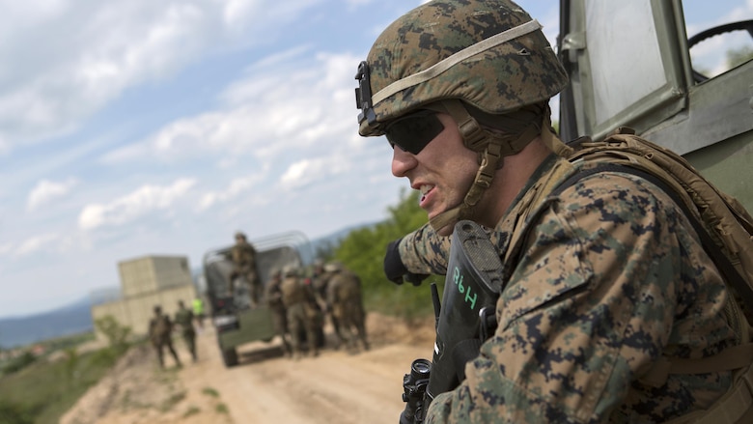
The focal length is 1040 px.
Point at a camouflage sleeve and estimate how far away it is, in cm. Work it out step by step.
Pixel: (432, 250)
Endpoints: (400, 255), (506, 239)
Size in pixels = sqrt((506 - 400)**2 + (255 - 239)**2) = 107 px
Real size ~ 18.5 cm
Distance = focal length * real size / size in pixels = 1040 * 18.5 / 107 = 179.8 cm
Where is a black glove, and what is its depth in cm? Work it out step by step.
Pixel: (399, 267)
Endpoints: (387, 244), (414, 285)
Size in pixels = sqrt((414 - 387)**2 + (285 - 244)**2) = 49 px
Real size ~ 8.8 cm
Distance = focal length * real size / size in pixels = 1040 * 8.8 / 49 = 186.8 cm
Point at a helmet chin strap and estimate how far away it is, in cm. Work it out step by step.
Pixel: (487, 155)
Endpoints: (437, 232), (544, 114)
Size in pixels = sqrt((544 - 437)**2 + (232 - 114)**2) = 159 px
Real size ~ 20.9 cm
Distance = focal length * real size / size in pixels = 1040 * 20.9 / 159 = 136.7 cm
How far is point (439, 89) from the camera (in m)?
1.363
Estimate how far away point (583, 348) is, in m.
1.159
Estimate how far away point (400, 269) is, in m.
1.865
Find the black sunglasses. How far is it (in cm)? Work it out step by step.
Pixel: (414, 130)
Endpoints: (387, 139), (441, 122)
Size in pixels = sqrt((441 - 387)**2 + (139 - 122)**2) = 57 px
Real size ~ 7.6 cm
Distance = focal length * real size / size in pixels = 1040 * 7.6 / 57 = 138.7 cm
